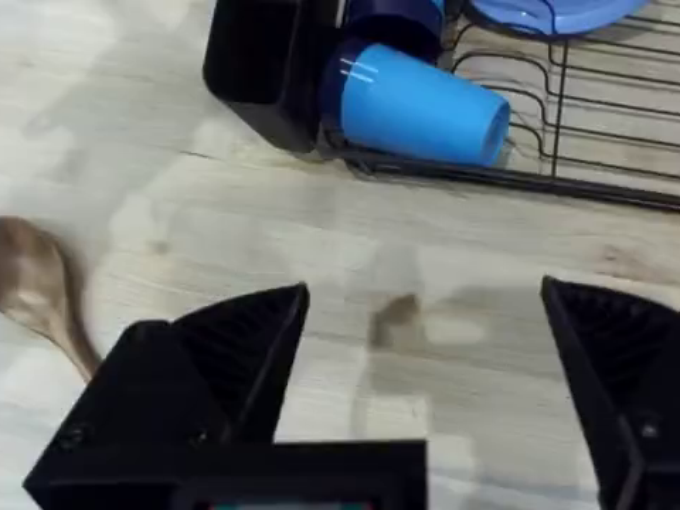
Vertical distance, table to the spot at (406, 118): 98 millimetres
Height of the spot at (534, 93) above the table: 0 millimetres
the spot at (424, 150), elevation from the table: 88 millimetres
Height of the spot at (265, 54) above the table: 73 millimetres
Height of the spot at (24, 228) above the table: 18 millimetres
